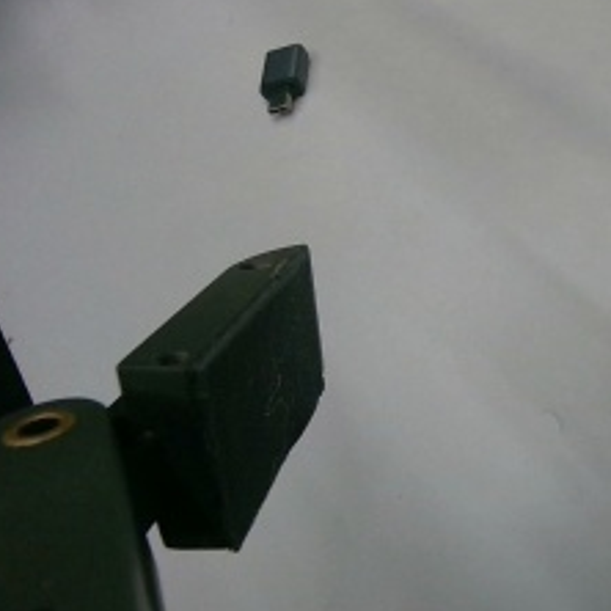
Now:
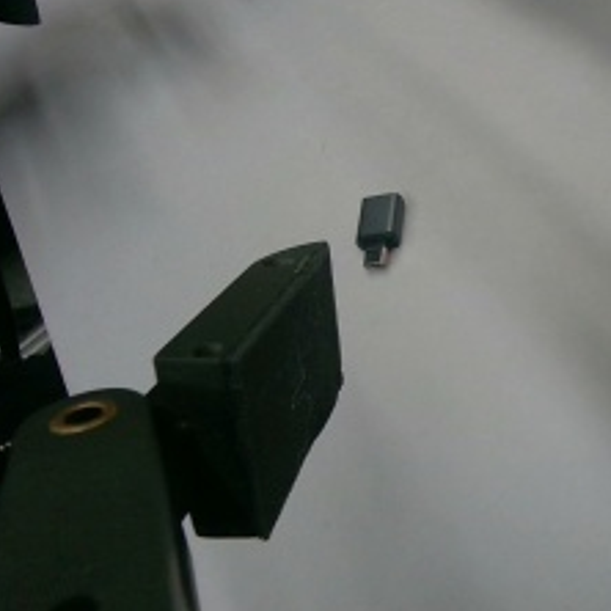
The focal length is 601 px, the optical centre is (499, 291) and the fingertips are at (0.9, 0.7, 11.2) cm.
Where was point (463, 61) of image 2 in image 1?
out of view
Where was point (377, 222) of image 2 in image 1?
[279, 71]
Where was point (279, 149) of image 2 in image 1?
[187, 30]
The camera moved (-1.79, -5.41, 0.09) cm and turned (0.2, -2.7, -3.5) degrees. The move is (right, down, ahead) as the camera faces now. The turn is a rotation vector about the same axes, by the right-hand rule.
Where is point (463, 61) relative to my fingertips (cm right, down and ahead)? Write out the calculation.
In image 1: out of view, so can't triangulate
Estimated depth ≈ 23.7 cm
Right of the camera = (x − centre x) × depth / focal length = (463 − 499) × 23.7 / 601 = -1.4 cm
Down from the camera = (y − centre y) × depth / focal length = (61 − 291) × 23.7 / 601 = -9.1 cm
Offset = (right, down, depth) − fingertips = (-1.4, -9.1, 23.7) − (0.9, 0.7, 11.2) = (-2.3, -9.8, 12.5) cm
Between the fingers? no
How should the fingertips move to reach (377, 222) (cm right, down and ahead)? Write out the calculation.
In image 1: (279, 71)
Lens distortion: small
Without the rotation = (279, 71) rotated by (-0.2, 2.7, 3.5) degrees = (324, 65)
Shift in y = 65 − 222 = -157 px
Pixels from centre = 65 − 291 = -226 px
Depth = (focal length × move down − pixels from centre × move ahead) / shift = (601 × (-5.41) − (-226) × 0.09) / (-157) = (-3251.41 − (-20.34)) / (-157) = -3231.07 / (-157) = 20.6 cm
Right of the camera = (x − centre x) × depth / focal length = (377 − 499) × 20.6 / 601 = -4.2 cm
Down from the camera = (y − centre y) × depth / focal length = (222 − 291) × 20.6 / 601 = -2.4 cm
Offset = (right, down, depth) − fingertips = (-4.2, -2.4, 20.6) − (0.9, 0.7, 11.2) = (-5.1, -3.1, 9.4) cm
Between the fingers? no
